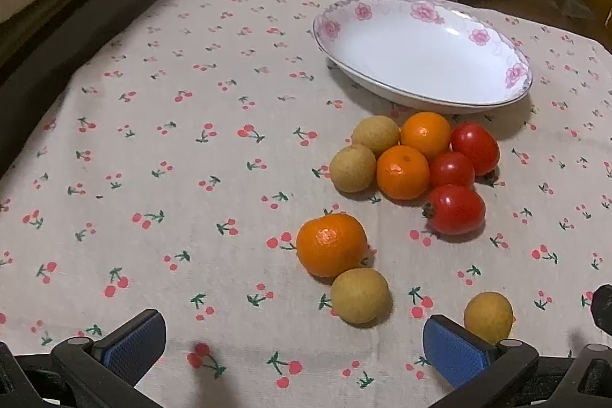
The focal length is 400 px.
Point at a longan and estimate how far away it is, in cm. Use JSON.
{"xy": [361, 296], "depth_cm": 18.3}
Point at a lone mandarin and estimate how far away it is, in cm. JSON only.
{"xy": [332, 245], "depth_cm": 19.0}
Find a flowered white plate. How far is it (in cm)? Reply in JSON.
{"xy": [503, 75], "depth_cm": 30.4}
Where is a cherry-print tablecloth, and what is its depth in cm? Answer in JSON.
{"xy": [190, 184], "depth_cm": 24.4}
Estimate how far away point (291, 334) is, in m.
0.192
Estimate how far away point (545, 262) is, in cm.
21.7
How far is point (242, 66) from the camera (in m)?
0.320
